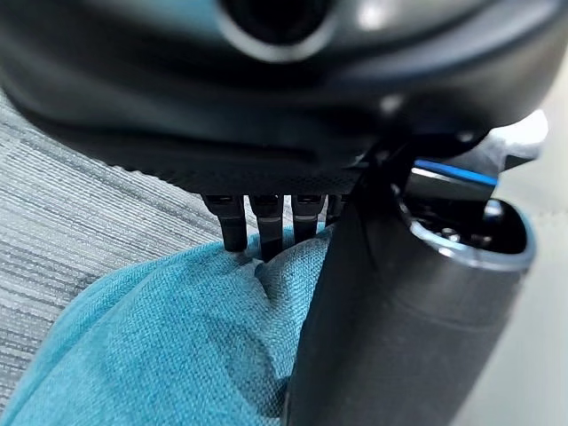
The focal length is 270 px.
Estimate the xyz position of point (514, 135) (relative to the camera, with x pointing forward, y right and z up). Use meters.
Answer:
(0.060, 0.049, 0.020)

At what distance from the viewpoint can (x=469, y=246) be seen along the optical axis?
0.184 feet

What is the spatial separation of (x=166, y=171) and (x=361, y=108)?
5.4 centimetres

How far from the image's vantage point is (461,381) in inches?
2.66

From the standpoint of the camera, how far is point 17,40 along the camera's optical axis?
4.4cm

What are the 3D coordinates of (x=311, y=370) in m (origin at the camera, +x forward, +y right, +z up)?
(0.084, 0.005, -0.046)

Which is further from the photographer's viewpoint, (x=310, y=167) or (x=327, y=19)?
(x=310, y=167)

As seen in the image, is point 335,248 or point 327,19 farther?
point 335,248

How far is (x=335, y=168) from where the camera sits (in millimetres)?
69

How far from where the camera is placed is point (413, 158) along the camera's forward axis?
0.06 m

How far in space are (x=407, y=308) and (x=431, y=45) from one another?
51mm

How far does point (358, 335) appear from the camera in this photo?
0.07 meters

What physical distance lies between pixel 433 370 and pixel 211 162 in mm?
74

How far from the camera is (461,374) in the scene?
0.07 metres

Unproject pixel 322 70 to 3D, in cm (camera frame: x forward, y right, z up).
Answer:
(4.8, 0.5, 2.7)

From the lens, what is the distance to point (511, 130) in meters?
0.06

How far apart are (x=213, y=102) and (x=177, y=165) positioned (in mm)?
25

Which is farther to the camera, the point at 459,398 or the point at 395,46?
the point at 459,398

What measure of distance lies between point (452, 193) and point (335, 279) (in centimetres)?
3.5

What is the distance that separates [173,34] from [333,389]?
91mm

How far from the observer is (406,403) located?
0.234 ft
